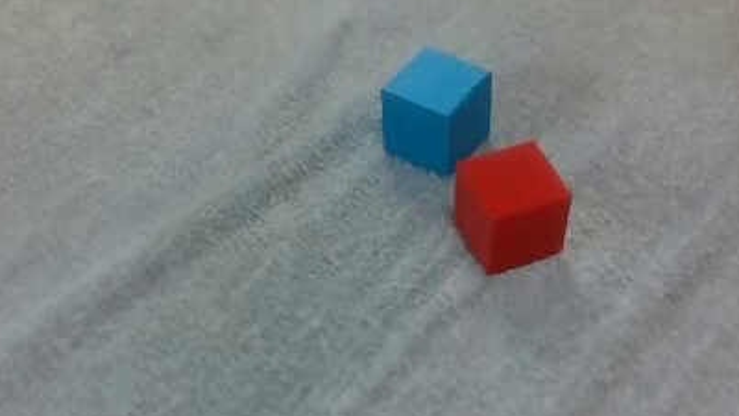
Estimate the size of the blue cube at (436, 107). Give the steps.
Physical size ≈ 5.5 cm
Edges: (416, 166), (455, 58)
Size in the image = √((455 − 416)² + (166 − 58)²) = 115 px
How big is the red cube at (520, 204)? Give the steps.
Physical size ≈ 5.5 cm
Edges: (456, 223), (570, 191)
Size in the image = √((570 − 456)² + (223 − 191)²) = 118 px
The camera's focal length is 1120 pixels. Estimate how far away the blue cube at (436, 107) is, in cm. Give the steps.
Distance from the camera = focal length × physical size ÷ size in the image = 1120 × 5.5 ÷ 115 = 53.6 cm
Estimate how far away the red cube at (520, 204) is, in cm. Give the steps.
Distance from the camera = focal length × physical size ÷ size in the image = 1120 × 5.5 ÷ 118 = 52.2 cm
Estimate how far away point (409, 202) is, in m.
0.54
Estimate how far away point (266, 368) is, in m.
0.47
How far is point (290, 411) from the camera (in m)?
0.46
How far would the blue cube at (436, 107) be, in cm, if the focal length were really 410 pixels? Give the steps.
Distance from the camera = focal length × physical size ÷ size in the image = 410 × 5.5 ÷ 115 = 19.6 cm
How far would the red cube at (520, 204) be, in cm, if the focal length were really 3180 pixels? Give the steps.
Distance from the camera = focal length × physical size ÷ size in the image = 3180 × 5.5 ÷ 118 = 148.2 cm
